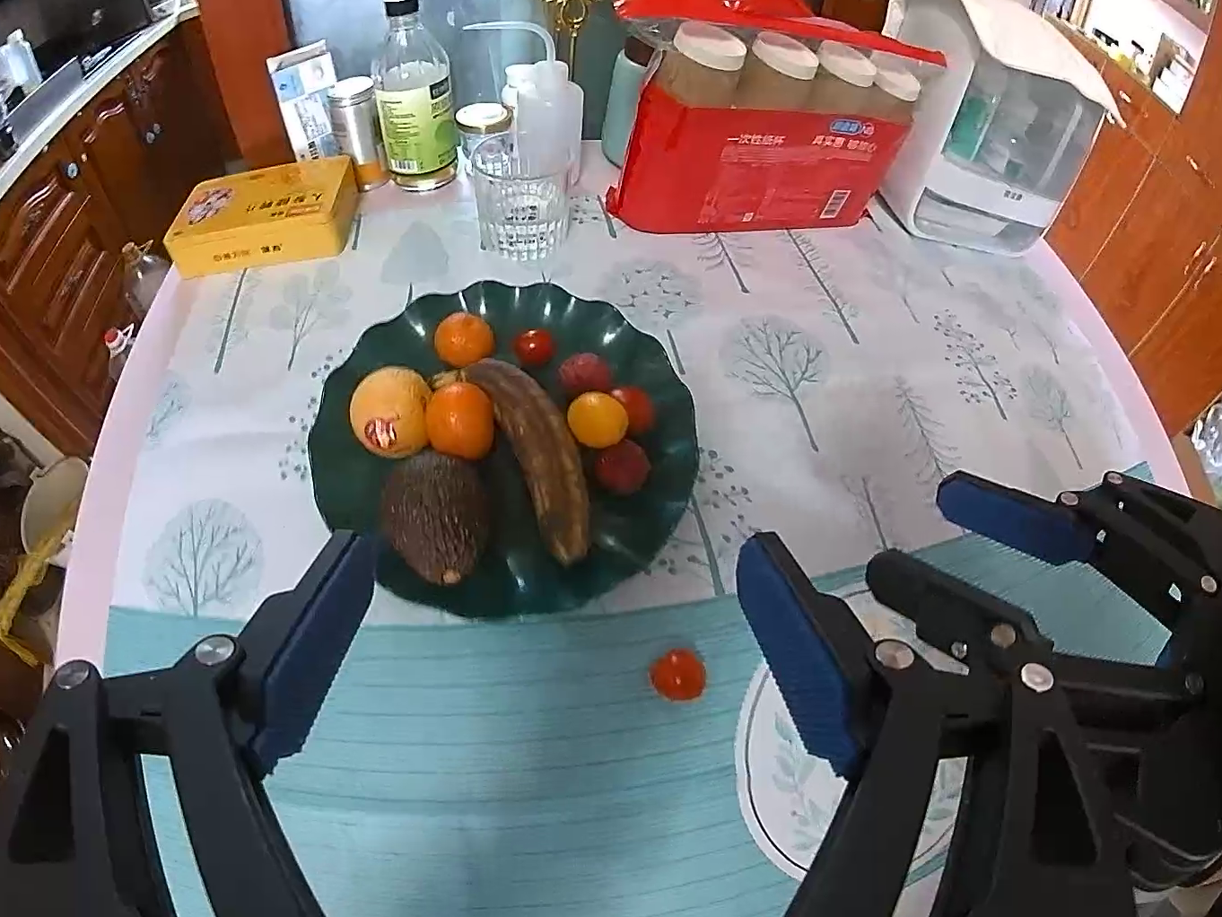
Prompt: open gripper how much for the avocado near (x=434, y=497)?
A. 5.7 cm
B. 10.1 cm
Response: A

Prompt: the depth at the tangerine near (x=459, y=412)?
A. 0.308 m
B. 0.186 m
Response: A

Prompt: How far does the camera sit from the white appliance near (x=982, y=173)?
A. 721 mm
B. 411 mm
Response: B

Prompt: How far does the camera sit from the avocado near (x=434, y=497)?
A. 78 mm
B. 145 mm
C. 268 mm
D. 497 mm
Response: C

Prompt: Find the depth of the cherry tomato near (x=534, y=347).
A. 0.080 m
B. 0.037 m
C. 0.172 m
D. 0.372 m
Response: D

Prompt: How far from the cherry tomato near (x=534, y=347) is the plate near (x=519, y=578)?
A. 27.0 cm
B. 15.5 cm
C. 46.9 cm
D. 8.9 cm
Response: B

